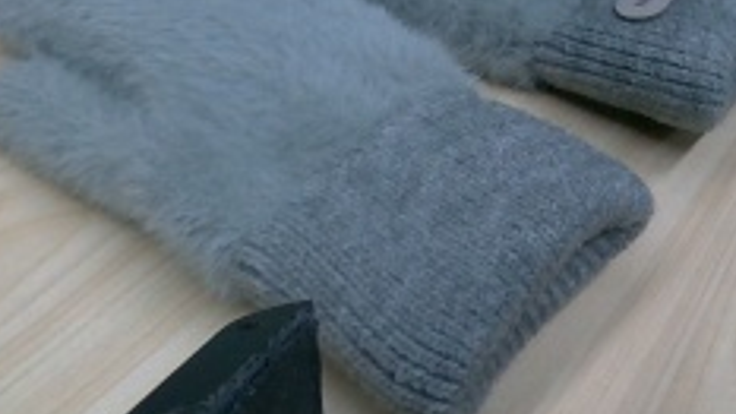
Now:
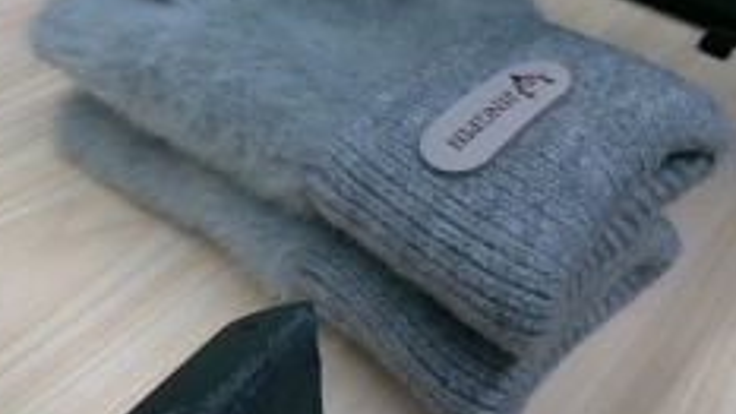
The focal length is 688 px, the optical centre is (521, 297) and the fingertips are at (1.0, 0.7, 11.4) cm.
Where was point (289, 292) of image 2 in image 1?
[228, 287]
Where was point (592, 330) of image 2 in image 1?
[560, 305]
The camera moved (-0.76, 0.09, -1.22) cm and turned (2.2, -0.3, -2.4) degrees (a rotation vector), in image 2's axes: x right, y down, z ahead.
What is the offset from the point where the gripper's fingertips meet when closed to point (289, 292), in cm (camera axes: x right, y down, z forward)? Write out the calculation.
Match in image 1: (228, 287)
Lens distortion: small
Corrected for the turn = (228, 287) rotated by (-2.2, 0.3, 2.4) degrees = (232, 301)
Shift in x = 232 - 289 = -57 px
Pixels from centre = 232 - 521 = -289 px
Depth = (focal length · move right - pixels from centre · move ahead) / shift = (688 · (-0.76) - (-289) · (-1.22)) / (-57) = (-522.88 - 352.58) / (-57) = -875.46 / (-57) = 15.4 cm
Right of the camera = (x - centre x) · depth / focal length = (289 - 521) · 15.4 / 688 = -5.2 cm
Down from the camera = (y - centre y) · depth / focal length = (292 - 297) · 15.4 / 688 = -0.1 cm
Offset = (right, down, depth) - fingertips = (-5.2, -0.1, 15.4) - (1.0, 0.7, 11.4) = (-6.2, -0.8, 4.0) cm
If I closed now, would that point be between the fingertips? no
